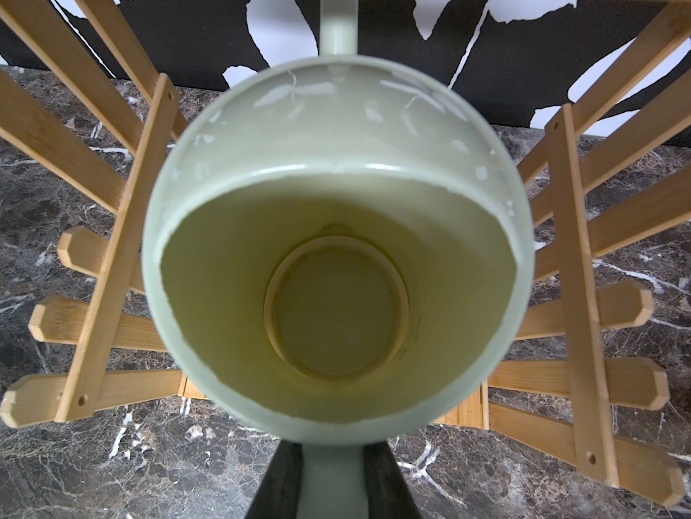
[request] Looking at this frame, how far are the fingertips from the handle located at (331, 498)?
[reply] 2.1 centimeters
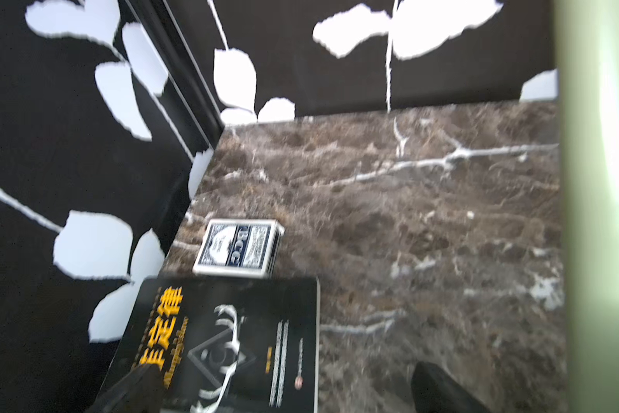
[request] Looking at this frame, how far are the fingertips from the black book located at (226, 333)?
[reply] 17.8 centimeters
